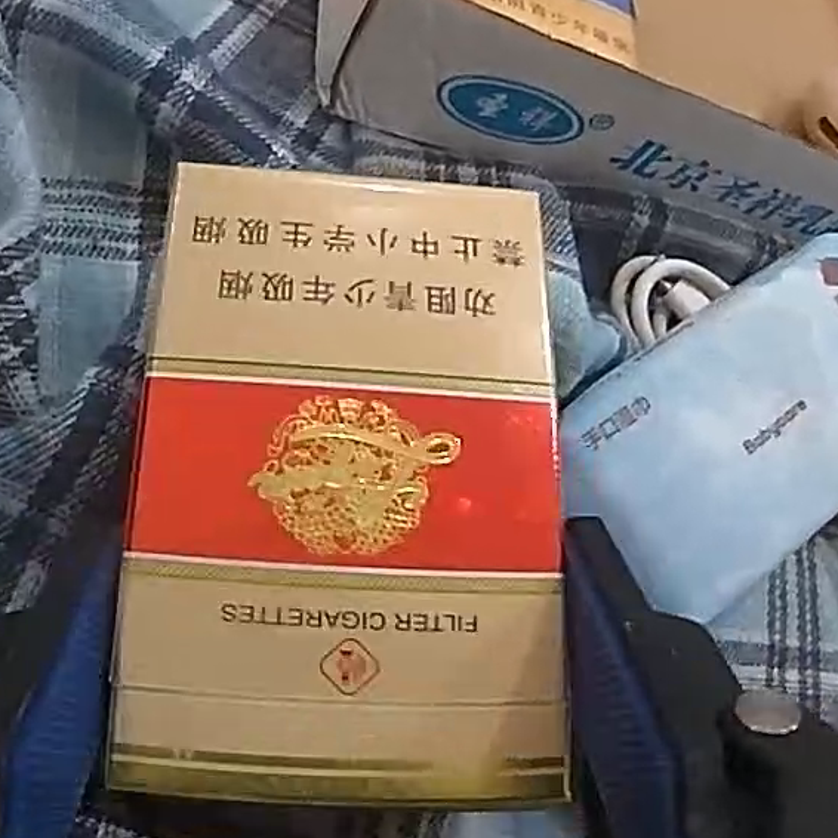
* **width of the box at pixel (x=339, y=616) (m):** 0.053
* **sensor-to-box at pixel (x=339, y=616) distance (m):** 0.103
